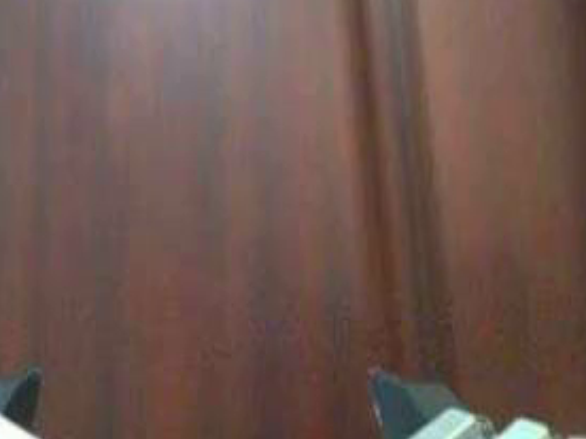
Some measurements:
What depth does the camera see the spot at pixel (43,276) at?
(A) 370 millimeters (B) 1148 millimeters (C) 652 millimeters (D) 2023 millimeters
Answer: A
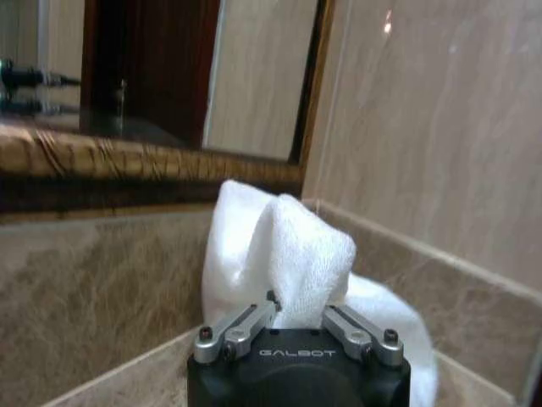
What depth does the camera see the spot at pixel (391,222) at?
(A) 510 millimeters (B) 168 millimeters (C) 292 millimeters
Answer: A
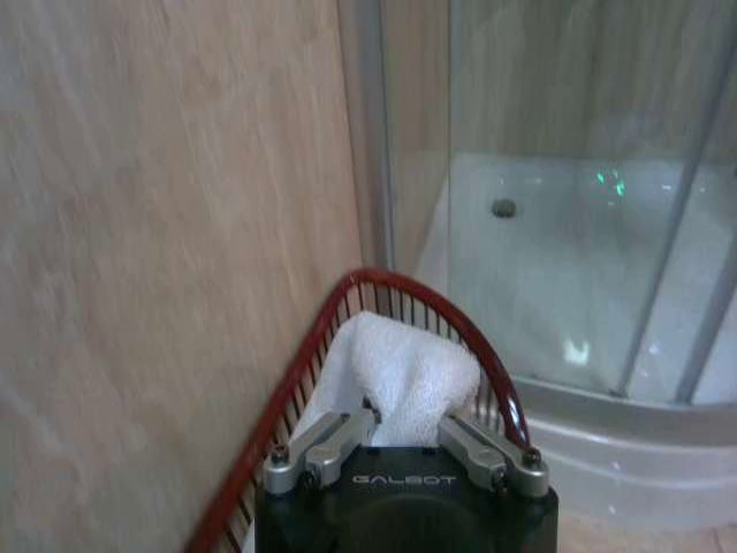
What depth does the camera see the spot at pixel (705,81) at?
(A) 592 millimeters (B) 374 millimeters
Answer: B
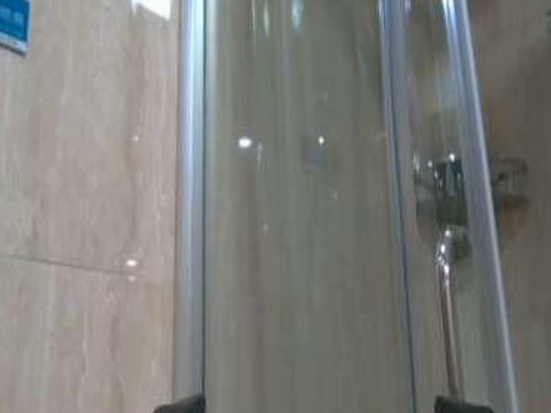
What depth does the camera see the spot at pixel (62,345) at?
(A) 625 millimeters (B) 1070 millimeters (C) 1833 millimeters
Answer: A
